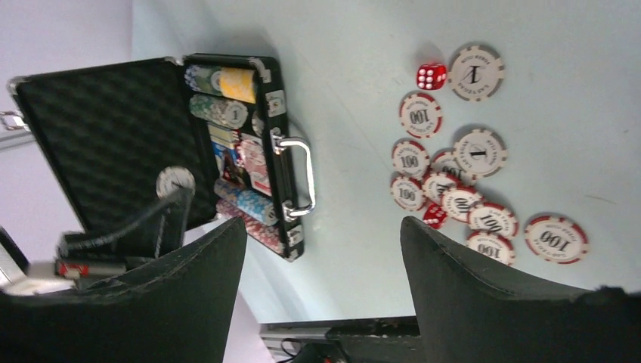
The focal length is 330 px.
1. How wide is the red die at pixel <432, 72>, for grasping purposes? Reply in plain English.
For the red die at pixel <432, 72>, the width is 0.022 m.
